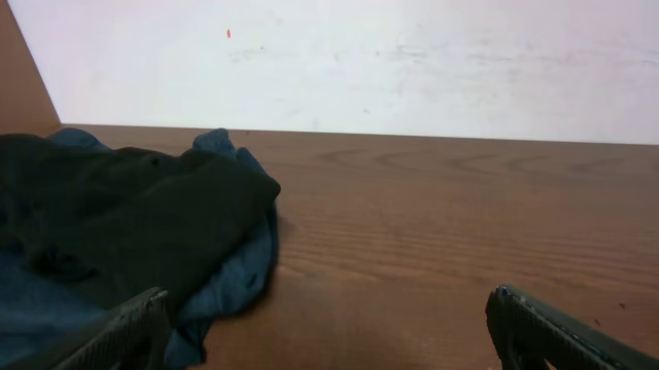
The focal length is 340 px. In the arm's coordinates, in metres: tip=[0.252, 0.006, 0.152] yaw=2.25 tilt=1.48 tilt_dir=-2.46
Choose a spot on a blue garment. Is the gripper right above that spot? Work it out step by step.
Blue garment: at (242, 278)
Going straight down, the gripper lands: below the picture
Error right in the picture ≈ -0.063 m
Error up in the picture ≈ 0.114 m
Picture right, in the arm's axes = (cos(yaw), sin(yaw)) = (cos(2.25), sin(2.25)) = (-0.628, 0.778)
Picture up, in the arm's axes = (-sin(yaw), cos(yaw)) = (-0.778, -0.628)
Move = error right × picture right + error up × picture up = -0.063 × (-0.628, 0.778) + 0.114 × (-0.778, -0.628) = (-0.049, -0.121) m
Target = tip + move = (0.252, 0.006) + (-0.049, -0.121) = (0.203, -0.115) m
Length of the move = √((-0.049)² + (-0.121)²) = 0.131 m
Lined up (within 0.02 m)? 0.131 ≥ 0.02, so no
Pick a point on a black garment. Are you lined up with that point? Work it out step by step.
Black garment: at (135, 217)
Going straight down, the gripper lands: below the picture
Error right in the picture ≈ -0.140 m
Error up in the picture ≈ 0.129 m
Picture right, in the arm's axes = (cos(yaw), sin(yaw)) = (cos(2.25), sin(2.25)) = (-0.628, 0.778)
Picture up, in the arm's axes = (-sin(yaw), cos(yaw)) = (-0.778, -0.628)
Move = error right × picture right + error up × picture up = -0.140 × (-0.628, 0.778) + 0.129 × (-0.778, -0.628) = (-0.012, -0.190) m
Target = tip + move = (0.252, 0.006) + (-0.012, -0.190) = (0.240, -0.184) m
Length of the move = √((-0.012)² + (-0.190)²) = 0.190 m
Lined up (within 0.02 m)? 0.190 ≥ 0.02, so no
